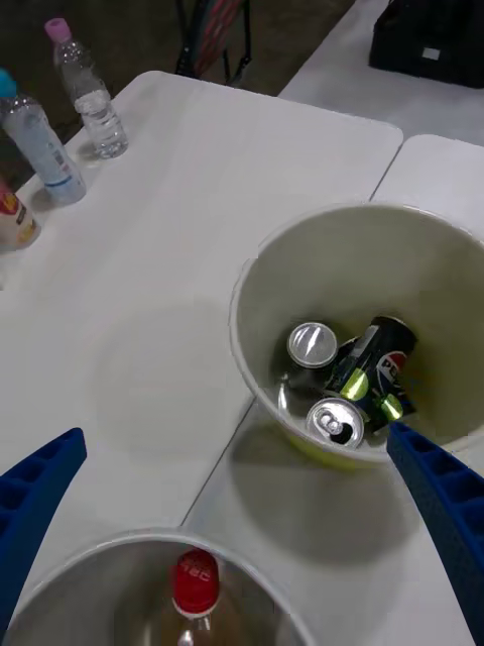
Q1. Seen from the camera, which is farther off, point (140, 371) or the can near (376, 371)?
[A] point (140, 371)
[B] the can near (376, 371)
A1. [A]

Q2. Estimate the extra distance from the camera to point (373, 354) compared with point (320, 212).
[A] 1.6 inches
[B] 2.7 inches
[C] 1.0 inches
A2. [B]

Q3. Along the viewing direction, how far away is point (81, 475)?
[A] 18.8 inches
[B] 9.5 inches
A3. [A]

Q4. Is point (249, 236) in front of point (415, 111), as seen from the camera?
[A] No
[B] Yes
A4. [B]

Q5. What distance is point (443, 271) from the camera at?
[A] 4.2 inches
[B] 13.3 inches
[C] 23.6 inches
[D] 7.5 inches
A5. [B]

